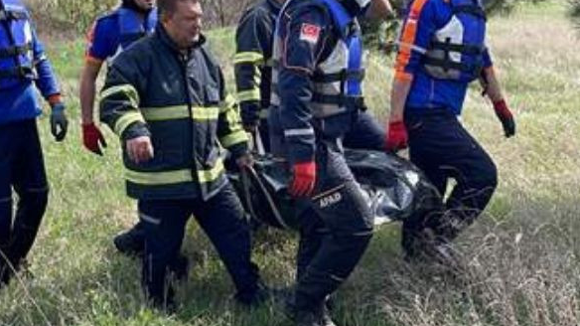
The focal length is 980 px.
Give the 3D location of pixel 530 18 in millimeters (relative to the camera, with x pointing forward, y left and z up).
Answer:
(23366, -5796, 3478)

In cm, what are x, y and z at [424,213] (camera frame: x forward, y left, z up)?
(560, -77, -29)

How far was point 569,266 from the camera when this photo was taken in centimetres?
498

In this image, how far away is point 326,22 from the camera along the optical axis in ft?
14.8

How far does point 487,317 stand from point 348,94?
126cm

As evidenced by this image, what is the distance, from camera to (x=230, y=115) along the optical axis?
508cm

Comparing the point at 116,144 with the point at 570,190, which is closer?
the point at 570,190

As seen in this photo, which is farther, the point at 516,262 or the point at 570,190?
the point at 570,190

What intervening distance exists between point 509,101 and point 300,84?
8.44 m

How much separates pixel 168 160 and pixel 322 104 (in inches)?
31.5

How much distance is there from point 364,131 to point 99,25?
69.5 inches

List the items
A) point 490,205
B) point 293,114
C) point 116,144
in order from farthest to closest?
point 116,144
point 490,205
point 293,114

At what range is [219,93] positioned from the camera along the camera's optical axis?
4992mm

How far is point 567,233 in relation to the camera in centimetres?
587

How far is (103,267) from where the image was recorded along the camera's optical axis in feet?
19.1

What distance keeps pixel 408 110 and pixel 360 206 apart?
51.4 inches

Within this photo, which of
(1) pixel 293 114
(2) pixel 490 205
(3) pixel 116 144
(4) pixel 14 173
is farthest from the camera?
(3) pixel 116 144

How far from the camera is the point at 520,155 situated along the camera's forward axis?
8.76 m

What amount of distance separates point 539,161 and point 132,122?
16.1 ft

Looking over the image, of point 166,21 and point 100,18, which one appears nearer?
point 166,21

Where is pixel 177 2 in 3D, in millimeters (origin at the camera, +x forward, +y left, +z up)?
(4675, 541, 770)

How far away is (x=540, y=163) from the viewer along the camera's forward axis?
8405 mm

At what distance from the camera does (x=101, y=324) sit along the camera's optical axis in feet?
15.5
